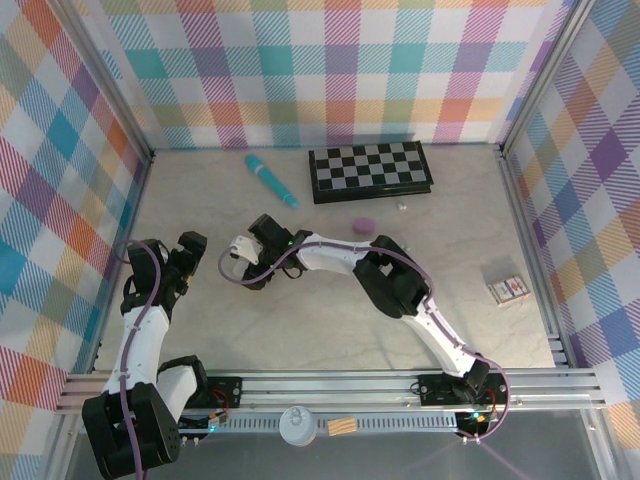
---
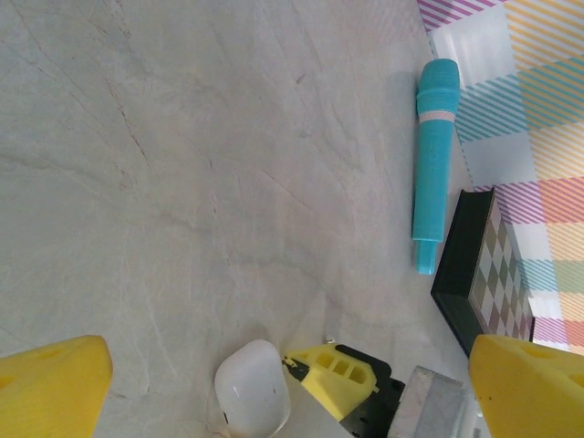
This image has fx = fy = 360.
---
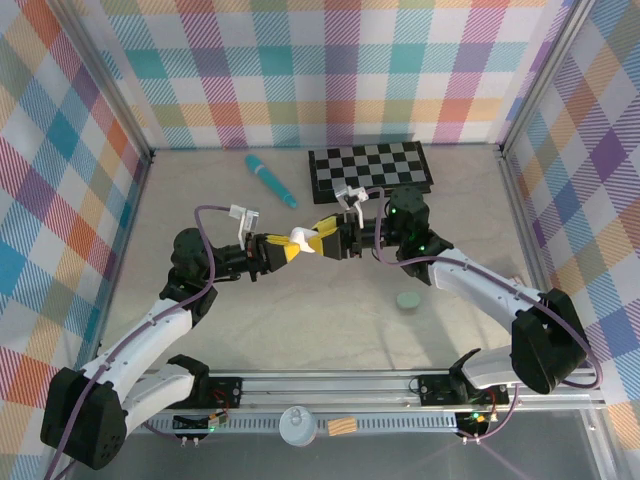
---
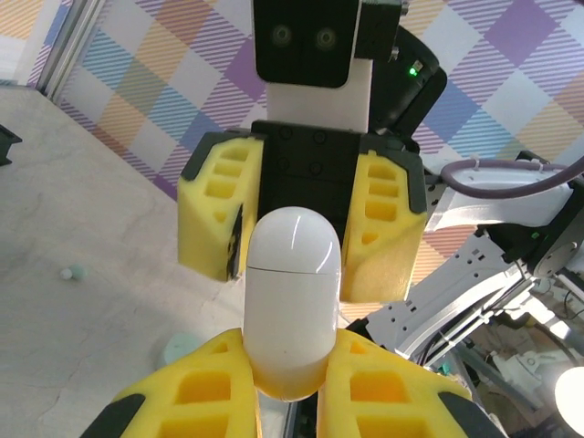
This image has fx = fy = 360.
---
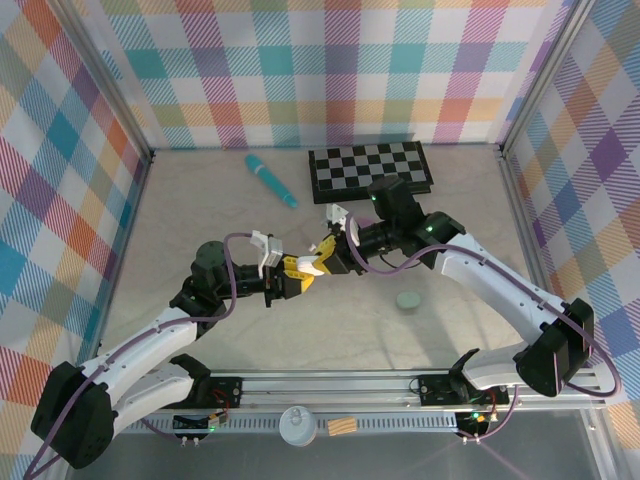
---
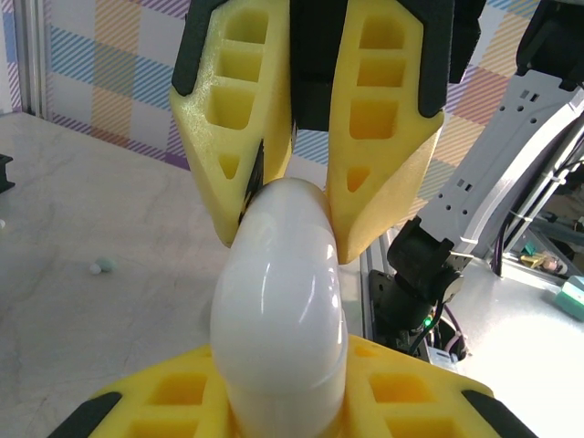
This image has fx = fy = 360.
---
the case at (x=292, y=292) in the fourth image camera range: 3.0 inches
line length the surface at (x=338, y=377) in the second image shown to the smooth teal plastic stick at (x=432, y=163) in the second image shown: 10.3 inches
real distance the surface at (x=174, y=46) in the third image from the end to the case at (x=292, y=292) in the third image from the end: 31.0 inches
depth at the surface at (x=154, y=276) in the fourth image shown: 20.6 inches
